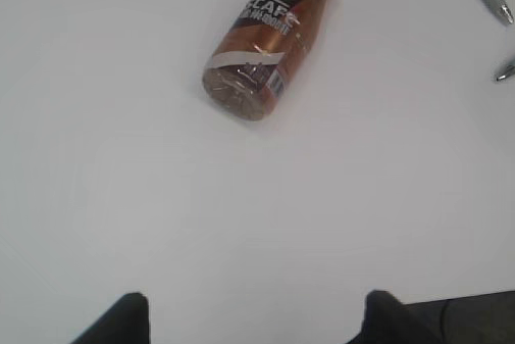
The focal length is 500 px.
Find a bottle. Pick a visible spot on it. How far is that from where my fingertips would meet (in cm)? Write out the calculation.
Where the fingertips would meet: pixel (255, 328), depth ≈ 12.0 cm
Bottle: pixel (251, 68), depth ≈ 33.9 cm
Ahead = object depth − fingertip depth = 33.9 − 12.0 = 21.9 cm
Right of the fingertips ≈ 0.1 cm
Down from the fingertips ≈ -11.8 cm
Total distance = √(ahead² + right² + down²) = √(21.9² + 0.1² + (-11.8)²) = 24.9 cm
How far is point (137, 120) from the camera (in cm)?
38.5
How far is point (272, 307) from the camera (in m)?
0.362
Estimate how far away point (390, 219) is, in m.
0.384
